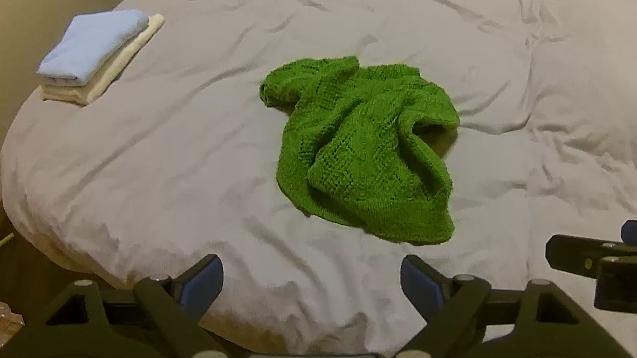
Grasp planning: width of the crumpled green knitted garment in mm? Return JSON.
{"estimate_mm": 236}
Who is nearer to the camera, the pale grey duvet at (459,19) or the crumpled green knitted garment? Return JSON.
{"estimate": "crumpled green knitted garment"}
